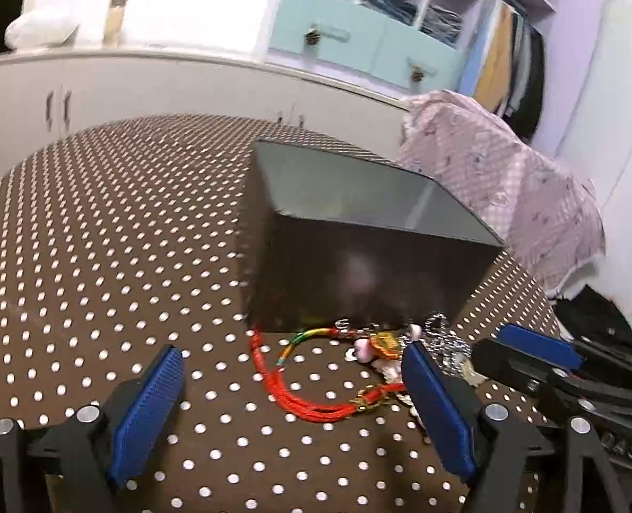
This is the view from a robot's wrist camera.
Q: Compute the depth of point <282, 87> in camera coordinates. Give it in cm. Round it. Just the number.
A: 88
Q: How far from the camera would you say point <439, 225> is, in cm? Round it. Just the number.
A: 16
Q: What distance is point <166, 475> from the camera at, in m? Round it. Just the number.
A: 0.09
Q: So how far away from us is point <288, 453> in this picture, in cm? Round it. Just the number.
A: 11
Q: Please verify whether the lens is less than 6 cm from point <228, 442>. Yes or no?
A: No.
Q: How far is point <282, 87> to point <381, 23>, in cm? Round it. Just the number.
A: 44
